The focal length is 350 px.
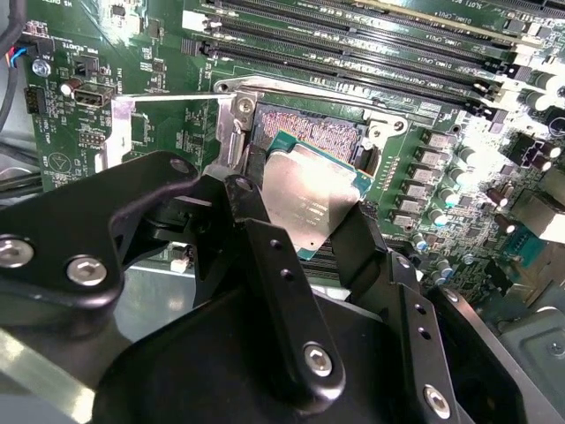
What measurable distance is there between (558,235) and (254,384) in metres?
0.204

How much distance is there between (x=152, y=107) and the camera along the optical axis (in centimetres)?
17.9

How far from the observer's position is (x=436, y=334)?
87 mm

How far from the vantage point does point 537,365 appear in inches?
7.32

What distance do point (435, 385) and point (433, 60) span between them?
0.152 m

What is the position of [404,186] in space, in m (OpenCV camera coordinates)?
(0.072, -0.014, 0.204)

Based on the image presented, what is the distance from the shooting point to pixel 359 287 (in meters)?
0.123

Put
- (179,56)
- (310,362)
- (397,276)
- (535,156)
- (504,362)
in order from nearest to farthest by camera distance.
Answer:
(310,362), (504,362), (397,276), (179,56), (535,156)

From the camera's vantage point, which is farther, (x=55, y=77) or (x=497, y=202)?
(x=497, y=202)

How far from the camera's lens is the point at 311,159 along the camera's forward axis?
0.147m

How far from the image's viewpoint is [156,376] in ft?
0.184

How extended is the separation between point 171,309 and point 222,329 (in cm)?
14.8

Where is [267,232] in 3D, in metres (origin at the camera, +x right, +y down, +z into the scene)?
(-0.004, 0.006, 0.092)

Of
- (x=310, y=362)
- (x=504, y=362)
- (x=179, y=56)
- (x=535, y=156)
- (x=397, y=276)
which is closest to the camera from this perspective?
(x=310, y=362)

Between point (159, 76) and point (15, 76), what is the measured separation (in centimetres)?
5.9

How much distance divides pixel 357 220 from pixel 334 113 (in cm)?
6.7

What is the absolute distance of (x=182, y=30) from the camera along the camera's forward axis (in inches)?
6.34

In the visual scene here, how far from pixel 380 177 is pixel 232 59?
10.3cm

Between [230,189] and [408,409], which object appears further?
[230,189]

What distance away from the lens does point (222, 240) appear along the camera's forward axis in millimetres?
105

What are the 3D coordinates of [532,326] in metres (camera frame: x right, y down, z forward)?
(0.146, 0.067, 0.200)

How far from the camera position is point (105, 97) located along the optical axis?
167 millimetres

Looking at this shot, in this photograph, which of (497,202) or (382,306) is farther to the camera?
(497,202)
